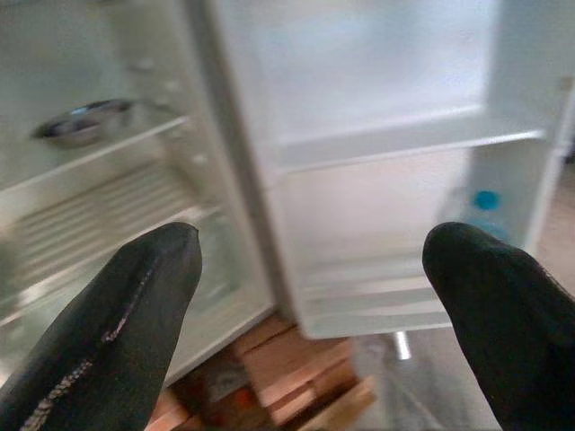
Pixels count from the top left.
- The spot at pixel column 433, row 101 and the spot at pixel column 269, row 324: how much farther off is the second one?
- 34.1 cm.
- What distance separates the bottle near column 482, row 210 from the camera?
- 52.6 cm.
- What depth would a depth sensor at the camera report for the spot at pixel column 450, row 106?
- 45.0 cm.
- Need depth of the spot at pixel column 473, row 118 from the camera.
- 44.1 cm.
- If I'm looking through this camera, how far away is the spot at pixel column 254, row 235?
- 59.5 cm.
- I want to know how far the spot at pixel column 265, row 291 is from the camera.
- 73.7 cm.
